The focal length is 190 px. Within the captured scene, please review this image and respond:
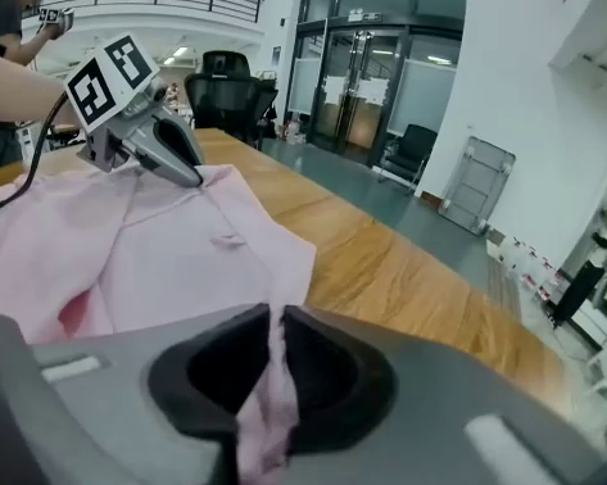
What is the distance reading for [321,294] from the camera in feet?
0.531

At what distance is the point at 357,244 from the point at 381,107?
3.673 meters

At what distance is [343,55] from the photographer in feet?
8.858

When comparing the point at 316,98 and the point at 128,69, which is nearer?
the point at 128,69

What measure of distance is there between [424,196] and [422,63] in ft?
7.005

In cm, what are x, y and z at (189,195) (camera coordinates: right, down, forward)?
(-13.9, -5.4, 20.6)

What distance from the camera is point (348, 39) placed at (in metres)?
2.456

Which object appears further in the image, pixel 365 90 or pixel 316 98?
pixel 316 98

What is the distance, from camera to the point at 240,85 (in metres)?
0.905

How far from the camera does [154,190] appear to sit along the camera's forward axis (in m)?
0.199

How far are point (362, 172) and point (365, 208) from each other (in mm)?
1323

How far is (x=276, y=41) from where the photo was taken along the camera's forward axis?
3058 mm

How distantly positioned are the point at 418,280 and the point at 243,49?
690.2 cm

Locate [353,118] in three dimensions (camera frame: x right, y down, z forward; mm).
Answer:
(1019, -2315, 3214)

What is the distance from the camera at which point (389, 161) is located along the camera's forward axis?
262.8 cm

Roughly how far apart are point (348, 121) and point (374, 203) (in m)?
2.098

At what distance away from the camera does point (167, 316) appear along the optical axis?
116 mm

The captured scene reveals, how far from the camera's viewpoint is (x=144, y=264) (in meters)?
0.126

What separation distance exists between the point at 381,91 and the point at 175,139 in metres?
3.758

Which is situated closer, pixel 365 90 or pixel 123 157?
pixel 123 157

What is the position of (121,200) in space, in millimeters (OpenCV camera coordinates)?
(-224, -44, 175)

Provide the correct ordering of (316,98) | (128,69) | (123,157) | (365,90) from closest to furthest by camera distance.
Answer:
(128,69)
(123,157)
(365,90)
(316,98)

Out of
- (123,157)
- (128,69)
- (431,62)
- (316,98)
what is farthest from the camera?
(316,98)
